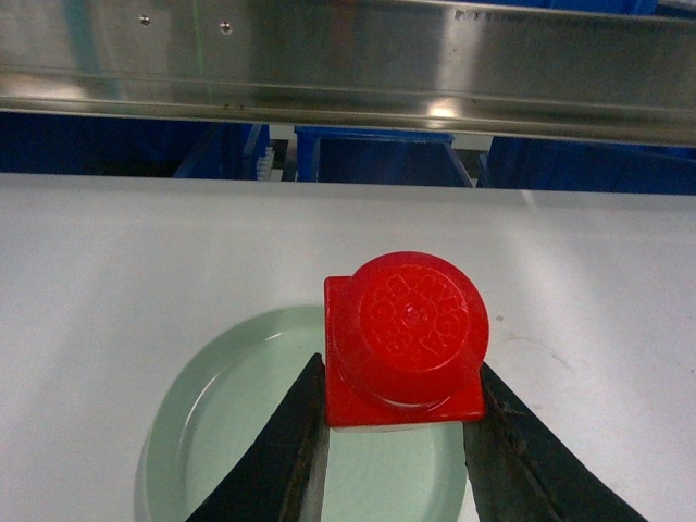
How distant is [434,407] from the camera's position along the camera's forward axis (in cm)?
8.2

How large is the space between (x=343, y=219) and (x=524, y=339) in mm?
189

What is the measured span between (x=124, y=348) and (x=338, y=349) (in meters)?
0.27

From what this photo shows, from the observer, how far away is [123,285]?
0.33 metres

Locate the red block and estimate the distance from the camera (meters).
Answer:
(404, 339), 0.074 meters

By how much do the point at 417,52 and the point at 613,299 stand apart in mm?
256

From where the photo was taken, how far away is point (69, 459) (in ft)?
0.80

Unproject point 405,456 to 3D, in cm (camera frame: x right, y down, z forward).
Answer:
(2.8, 11.0, 25.5)

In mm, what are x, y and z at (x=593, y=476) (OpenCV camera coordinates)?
(36, 32, 67)

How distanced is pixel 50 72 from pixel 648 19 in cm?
44.1

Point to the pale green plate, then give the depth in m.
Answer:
[208,423], 0.259 m

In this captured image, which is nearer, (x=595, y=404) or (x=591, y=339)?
(x=595, y=404)

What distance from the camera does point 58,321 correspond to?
0.31 m

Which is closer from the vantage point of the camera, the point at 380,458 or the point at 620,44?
the point at 380,458

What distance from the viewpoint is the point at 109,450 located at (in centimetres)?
24.8

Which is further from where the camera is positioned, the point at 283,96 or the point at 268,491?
the point at 283,96

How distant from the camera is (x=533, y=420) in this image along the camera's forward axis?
0.08 m

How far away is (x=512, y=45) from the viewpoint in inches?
12.83

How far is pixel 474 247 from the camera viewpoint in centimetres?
39.6
